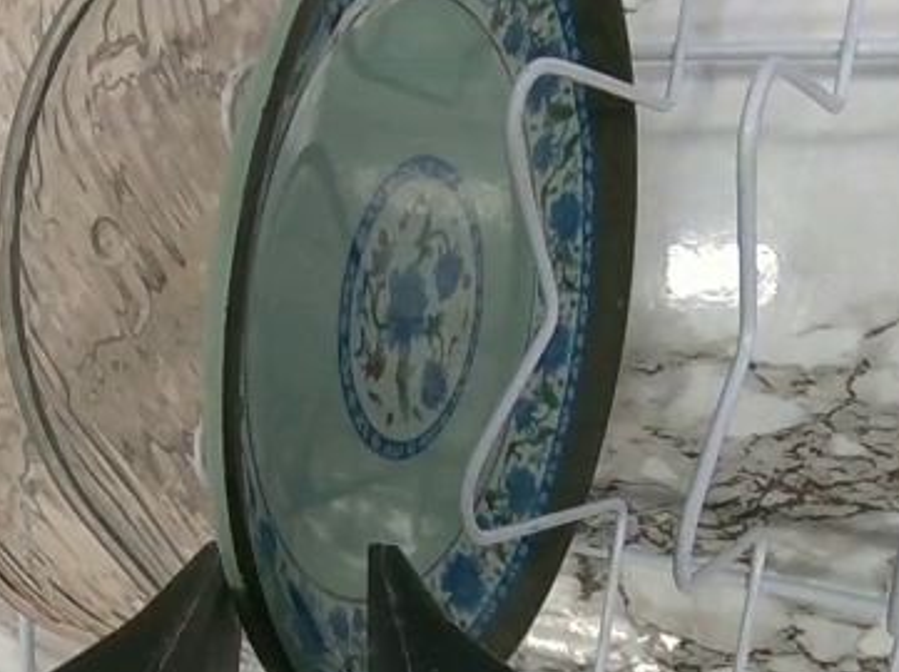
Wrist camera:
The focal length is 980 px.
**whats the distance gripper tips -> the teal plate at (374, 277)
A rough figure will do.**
5 cm

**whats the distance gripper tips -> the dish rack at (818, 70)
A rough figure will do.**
16 cm

